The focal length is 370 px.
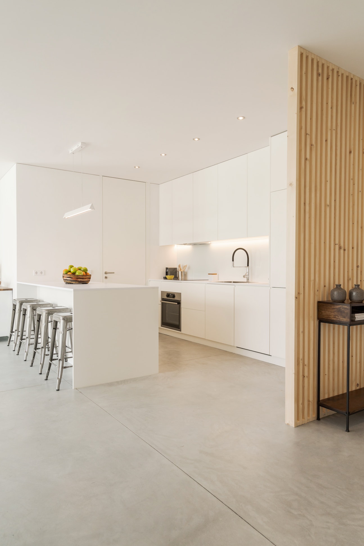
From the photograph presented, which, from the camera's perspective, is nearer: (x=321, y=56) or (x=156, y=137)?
(x=321, y=56)

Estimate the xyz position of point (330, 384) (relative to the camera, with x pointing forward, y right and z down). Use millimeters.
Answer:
(2939, 1176, 884)

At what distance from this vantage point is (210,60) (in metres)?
2.83

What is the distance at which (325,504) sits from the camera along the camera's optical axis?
179cm

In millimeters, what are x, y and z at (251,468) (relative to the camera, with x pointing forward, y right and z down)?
(2113, 393, 1111)

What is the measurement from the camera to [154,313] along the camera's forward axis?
13.3 feet

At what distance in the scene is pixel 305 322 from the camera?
2.72m

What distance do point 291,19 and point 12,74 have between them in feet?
7.24

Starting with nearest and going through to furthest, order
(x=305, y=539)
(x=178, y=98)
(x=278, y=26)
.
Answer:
(x=305, y=539) → (x=278, y=26) → (x=178, y=98)

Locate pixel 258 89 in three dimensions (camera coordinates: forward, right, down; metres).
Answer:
(3.27, 0.68, -1.63)

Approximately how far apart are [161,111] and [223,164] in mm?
1807

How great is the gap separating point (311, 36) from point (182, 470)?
9.57ft

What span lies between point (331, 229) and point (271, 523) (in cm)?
206

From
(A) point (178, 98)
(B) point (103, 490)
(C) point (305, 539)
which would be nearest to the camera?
(C) point (305, 539)

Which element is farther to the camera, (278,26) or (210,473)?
(278,26)

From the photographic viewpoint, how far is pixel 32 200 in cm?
559

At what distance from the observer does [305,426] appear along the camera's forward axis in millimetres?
2715

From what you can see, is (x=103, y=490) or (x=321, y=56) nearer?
(x=103, y=490)

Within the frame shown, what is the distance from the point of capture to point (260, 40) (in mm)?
2582

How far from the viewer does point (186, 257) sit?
6.74 metres

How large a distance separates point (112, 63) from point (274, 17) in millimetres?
1240

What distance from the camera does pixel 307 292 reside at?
108 inches

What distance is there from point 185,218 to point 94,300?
9.61ft
